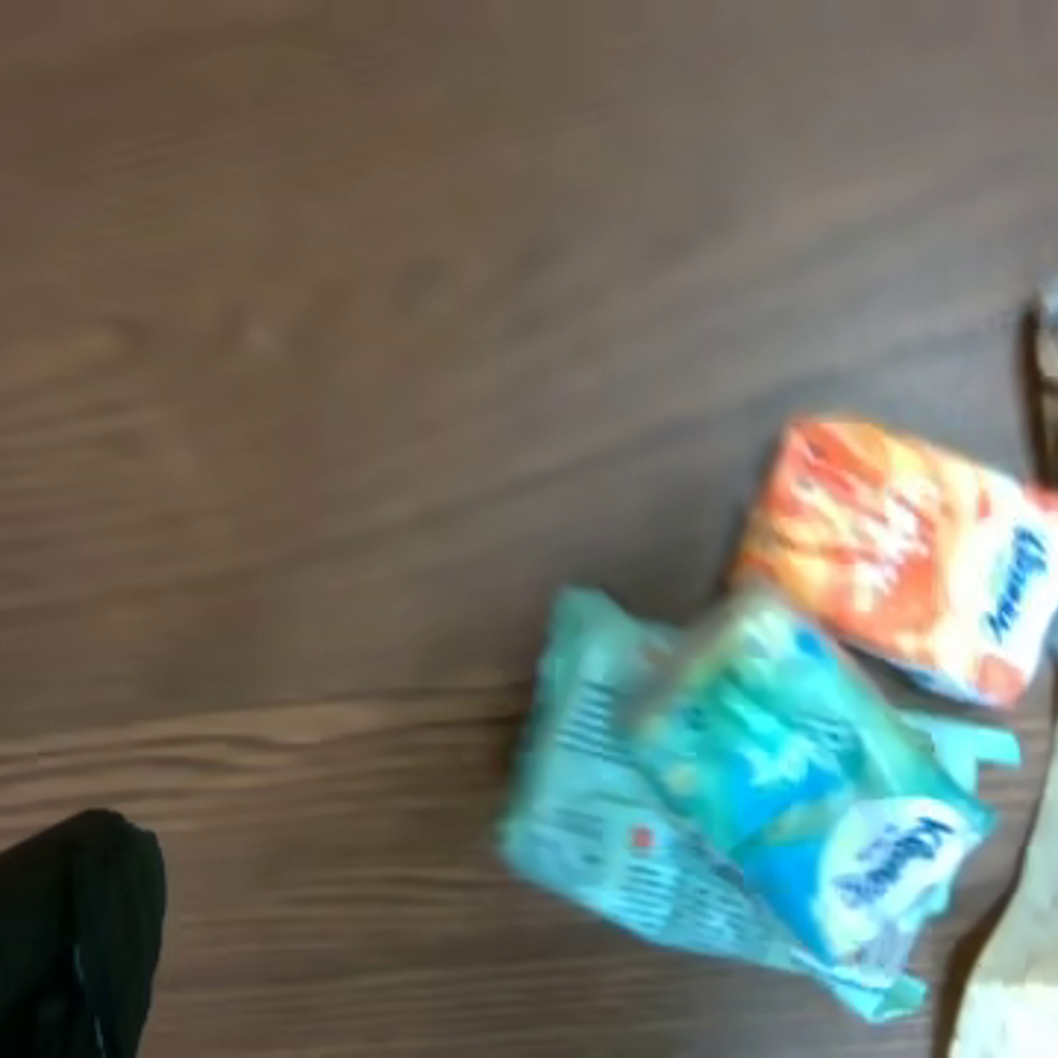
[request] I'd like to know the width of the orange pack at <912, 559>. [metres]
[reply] approx. 0.053 metres
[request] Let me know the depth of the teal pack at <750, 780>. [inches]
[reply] approx. 8.3 inches
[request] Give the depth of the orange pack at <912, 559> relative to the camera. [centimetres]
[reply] approx. 23.4 centimetres
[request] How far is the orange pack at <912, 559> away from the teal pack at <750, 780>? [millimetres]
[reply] approx. 69 millimetres
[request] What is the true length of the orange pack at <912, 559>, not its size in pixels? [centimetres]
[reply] approx. 7.6 centimetres
